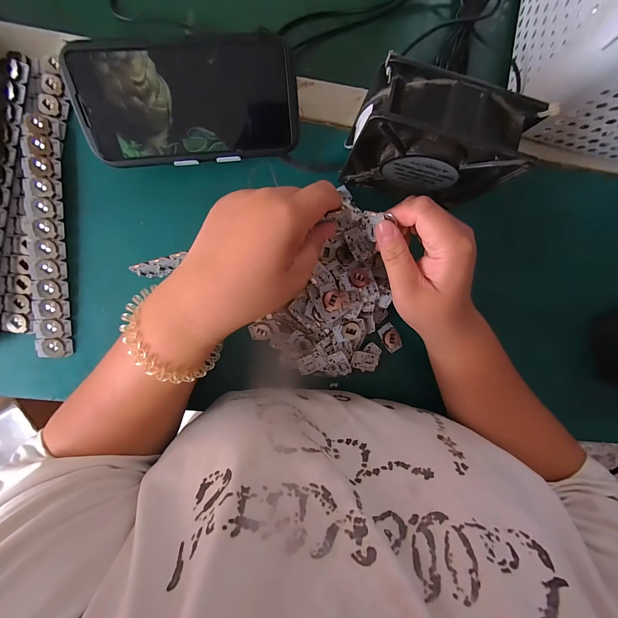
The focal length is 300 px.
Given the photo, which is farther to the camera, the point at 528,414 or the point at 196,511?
the point at 528,414

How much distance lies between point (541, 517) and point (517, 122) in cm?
26.1

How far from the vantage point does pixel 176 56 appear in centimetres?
23.1

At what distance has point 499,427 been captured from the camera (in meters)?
0.257

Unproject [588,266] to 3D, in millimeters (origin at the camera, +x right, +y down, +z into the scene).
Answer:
(317, -48, 340)

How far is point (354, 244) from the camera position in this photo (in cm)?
27.5

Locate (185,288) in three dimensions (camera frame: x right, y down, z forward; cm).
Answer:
(-7.5, -1.2, 18.2)

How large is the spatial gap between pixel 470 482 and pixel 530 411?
0.390ft

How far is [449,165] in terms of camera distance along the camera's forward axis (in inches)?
8.94

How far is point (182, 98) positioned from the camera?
0.243 meters

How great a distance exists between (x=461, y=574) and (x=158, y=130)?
14.49 inches

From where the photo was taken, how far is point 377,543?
162 mm

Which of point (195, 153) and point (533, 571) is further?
point (195, 153)

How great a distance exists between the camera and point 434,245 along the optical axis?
20.6cm

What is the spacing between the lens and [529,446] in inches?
9.89

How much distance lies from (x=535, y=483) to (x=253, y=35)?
0.390 metres

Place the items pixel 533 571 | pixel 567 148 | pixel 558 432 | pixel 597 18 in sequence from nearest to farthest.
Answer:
pixel 533 571, pixel 597 18, pixel 558 432, pixel 567 148

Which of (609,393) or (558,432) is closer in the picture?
(558,432)

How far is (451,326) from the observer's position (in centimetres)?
23.5

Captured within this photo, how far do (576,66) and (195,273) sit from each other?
33.1 centimetres

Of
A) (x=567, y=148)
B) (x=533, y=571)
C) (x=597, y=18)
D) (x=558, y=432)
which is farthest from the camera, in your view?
(x=567, y=148)

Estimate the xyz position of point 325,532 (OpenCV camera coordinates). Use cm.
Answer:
(0.9, 12.6, 16.9)

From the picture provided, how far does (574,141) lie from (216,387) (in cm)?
48.1
